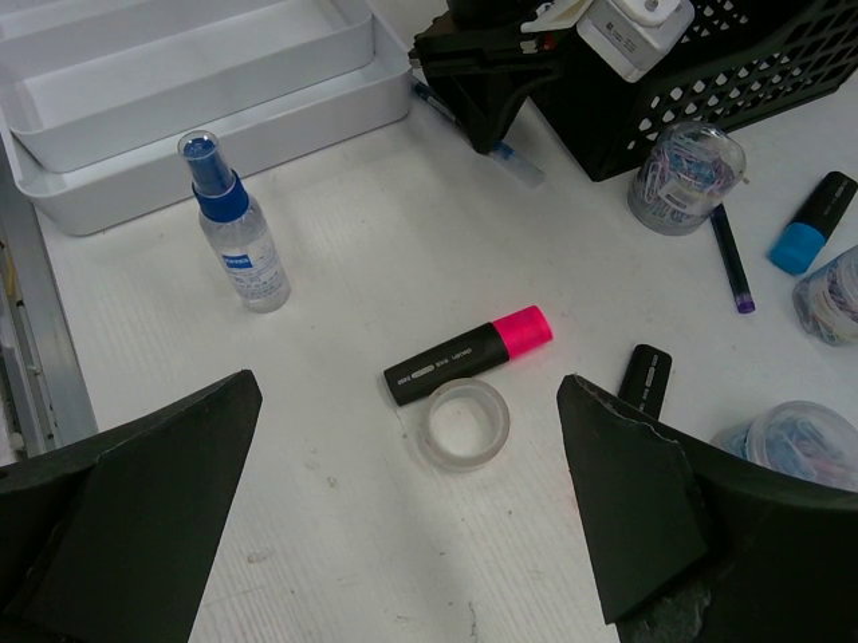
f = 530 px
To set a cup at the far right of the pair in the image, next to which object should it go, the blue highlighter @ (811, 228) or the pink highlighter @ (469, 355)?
The blue highlighter
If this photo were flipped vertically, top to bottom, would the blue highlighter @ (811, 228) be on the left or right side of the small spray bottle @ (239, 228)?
Right
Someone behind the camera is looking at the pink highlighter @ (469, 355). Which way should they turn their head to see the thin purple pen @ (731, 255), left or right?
Right
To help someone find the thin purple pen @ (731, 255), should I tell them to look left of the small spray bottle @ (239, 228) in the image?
No
